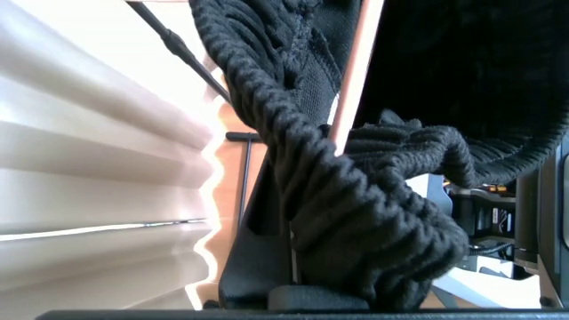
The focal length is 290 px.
How far away from the viewer does point x=487, y=253 sit, in centimeters? A rough figure will do. Leave out the unit.
87
How far away from the viewer does point x=486, y=210 sit, in centimeters? A rough figure will do. Leave out the unit.
86
How far away from the viewer does point x=475, y=248 sit, in centimeters? A rough figure will do. Leave out the unit.
88
How far away from the viewer does point x=483, y=266 sit, in centimeters? A rough figure will do. Leave out the unit.
86
How far away from the viewer does point x=542, y=233 sit, in centimeters? A rough figure will do. Leave out the unit.
34
